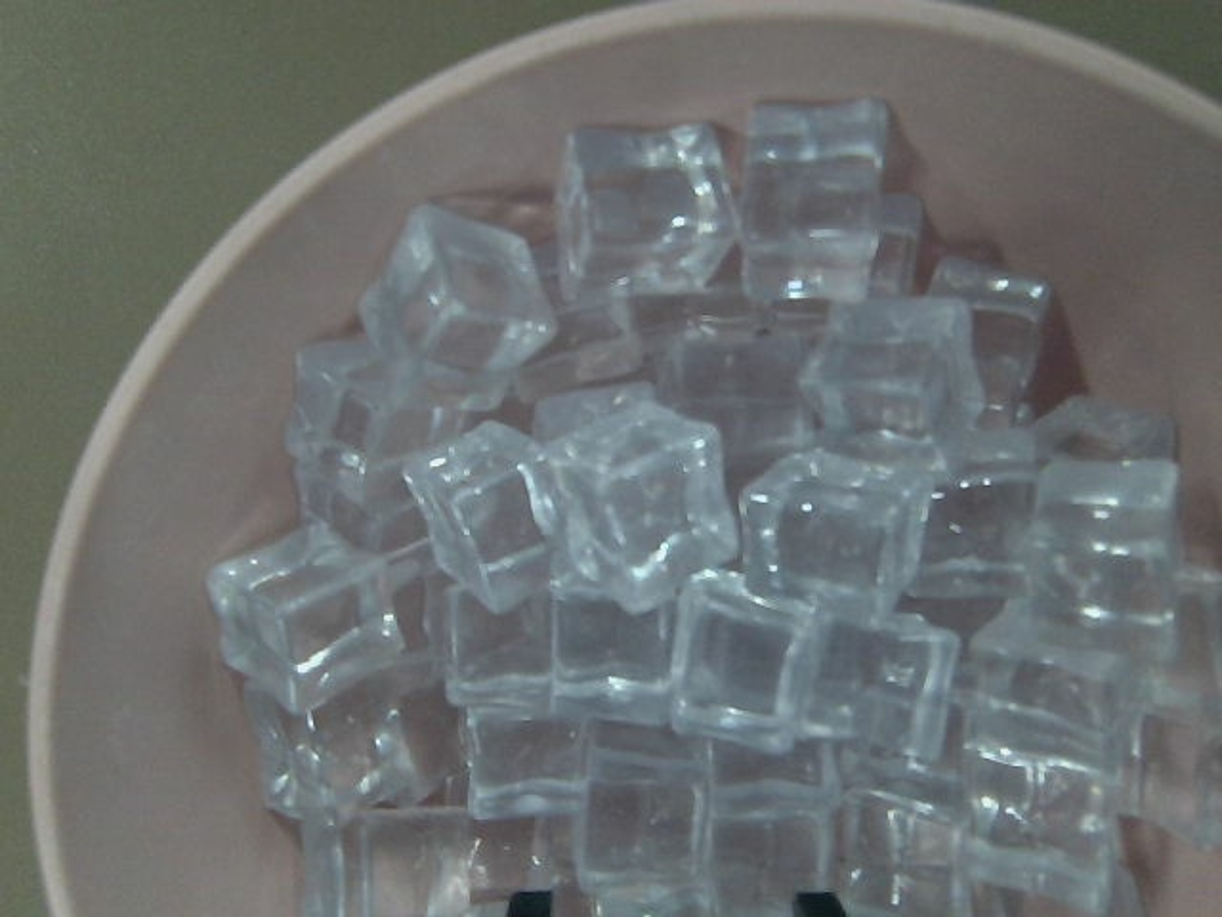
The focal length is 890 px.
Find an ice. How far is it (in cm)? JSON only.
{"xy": [642, 195], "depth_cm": 13.2}
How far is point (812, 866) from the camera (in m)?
0.158
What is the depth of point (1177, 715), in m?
0.143
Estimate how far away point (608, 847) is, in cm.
15.8
